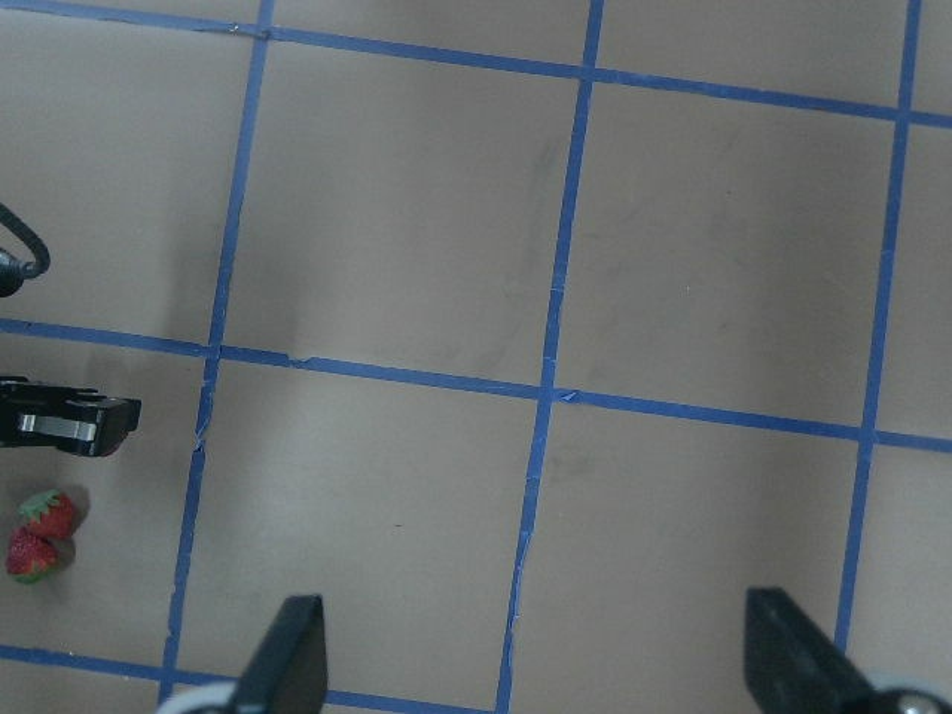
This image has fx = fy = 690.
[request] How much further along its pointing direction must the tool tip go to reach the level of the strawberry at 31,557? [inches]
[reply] 11.7 in or so.
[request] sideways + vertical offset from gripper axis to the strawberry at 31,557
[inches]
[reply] It's 12.6 in to the left and 4.3 in down in the gripper's frame.
